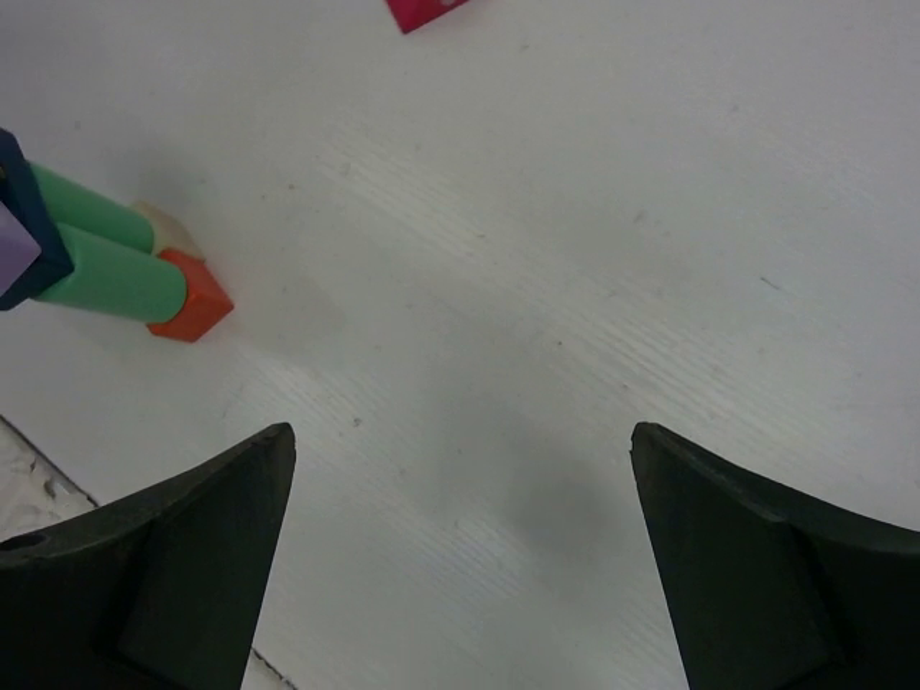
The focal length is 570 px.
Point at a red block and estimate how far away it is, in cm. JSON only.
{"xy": [206, 305], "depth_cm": 26.2}
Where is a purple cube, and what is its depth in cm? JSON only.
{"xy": [20, 250], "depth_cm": 17.7}
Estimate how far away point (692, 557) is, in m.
0.11
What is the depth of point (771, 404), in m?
0.23
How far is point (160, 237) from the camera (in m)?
0.26
